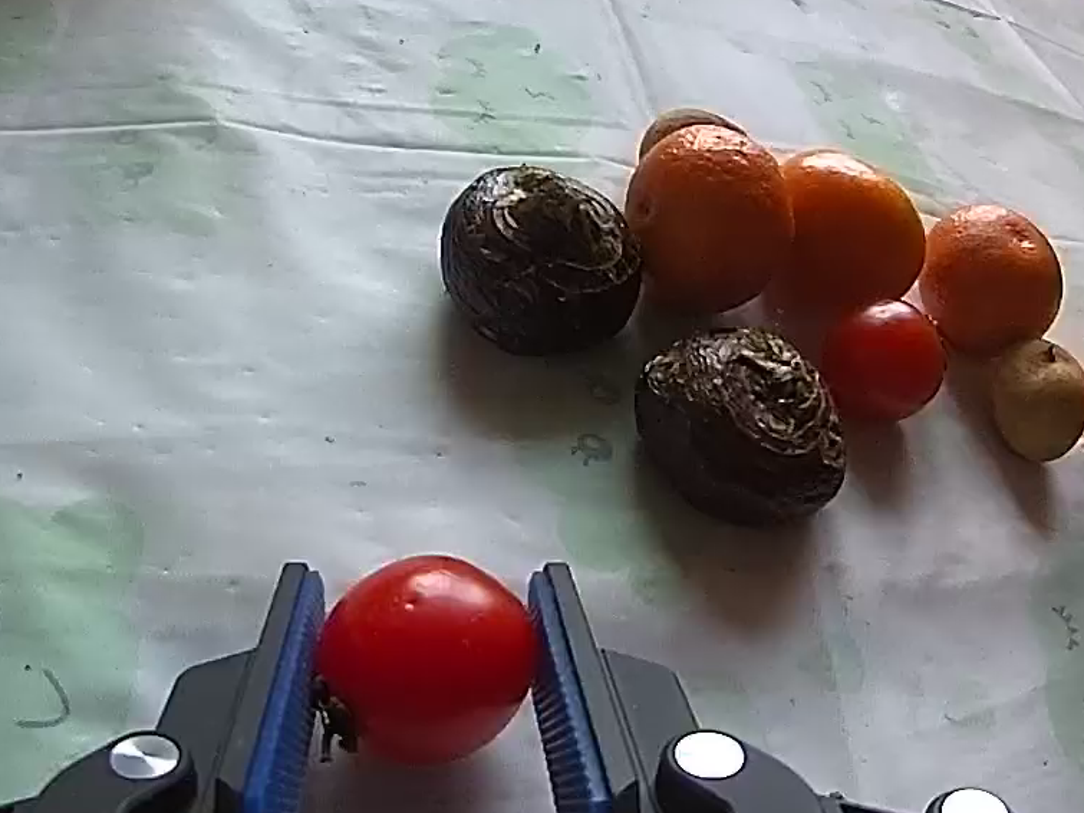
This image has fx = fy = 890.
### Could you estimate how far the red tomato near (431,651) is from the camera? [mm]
106

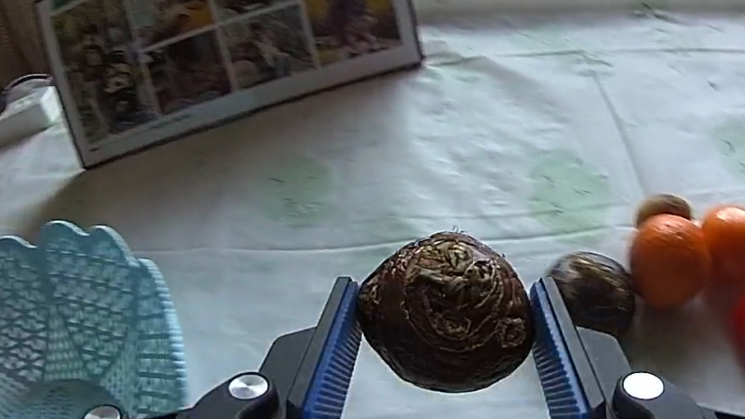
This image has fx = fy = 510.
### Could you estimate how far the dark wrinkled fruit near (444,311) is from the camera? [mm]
104

